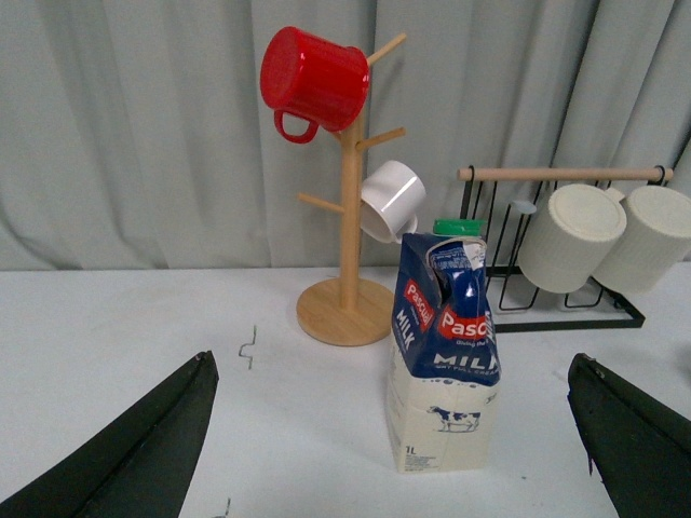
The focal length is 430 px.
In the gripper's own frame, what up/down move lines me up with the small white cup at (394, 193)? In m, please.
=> Shift 0.09 metres down.
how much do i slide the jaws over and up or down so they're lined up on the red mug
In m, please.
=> Move 0.03 metres left and 0.03 metres up.
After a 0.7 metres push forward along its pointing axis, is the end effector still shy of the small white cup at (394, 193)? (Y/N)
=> N
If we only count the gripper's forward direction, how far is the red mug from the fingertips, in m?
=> Estimated 0.29 metres.
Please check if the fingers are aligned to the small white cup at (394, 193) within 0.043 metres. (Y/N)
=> N
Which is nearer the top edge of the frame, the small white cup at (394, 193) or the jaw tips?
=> The small white cup at (394, 193) is closer to the top edge than the jaw tips.
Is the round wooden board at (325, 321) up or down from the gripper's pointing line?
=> Move the gripper down.
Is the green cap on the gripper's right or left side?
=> Right!
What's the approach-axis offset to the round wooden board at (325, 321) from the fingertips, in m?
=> 0.32 metres in the pointing direction.
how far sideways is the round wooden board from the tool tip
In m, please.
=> It comes to 0.03 metres left.
